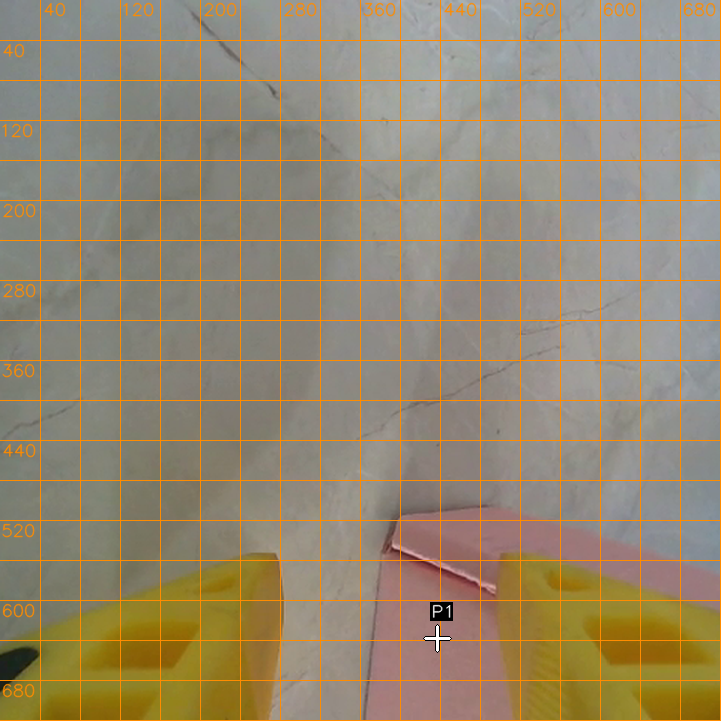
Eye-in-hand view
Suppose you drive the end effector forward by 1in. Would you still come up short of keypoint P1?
no
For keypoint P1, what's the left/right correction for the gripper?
0.4in right
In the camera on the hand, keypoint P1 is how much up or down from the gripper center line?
1.0in down
